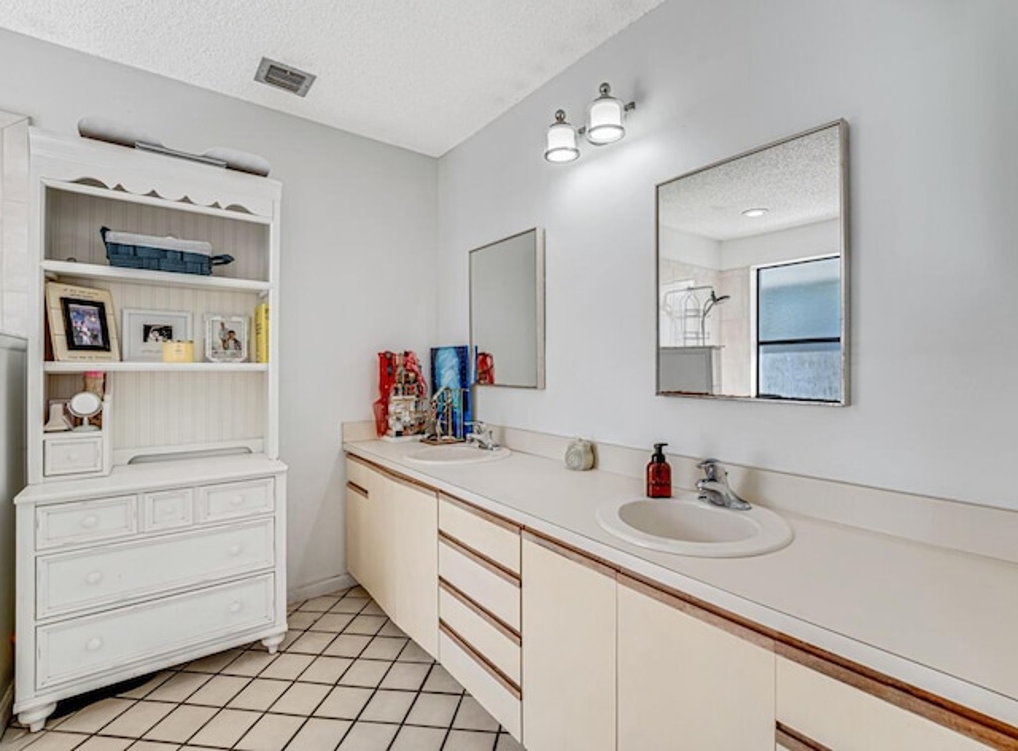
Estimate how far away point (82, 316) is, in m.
1.961
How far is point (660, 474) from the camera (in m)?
1.561
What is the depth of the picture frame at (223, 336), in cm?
235.7
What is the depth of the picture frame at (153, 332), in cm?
219.3
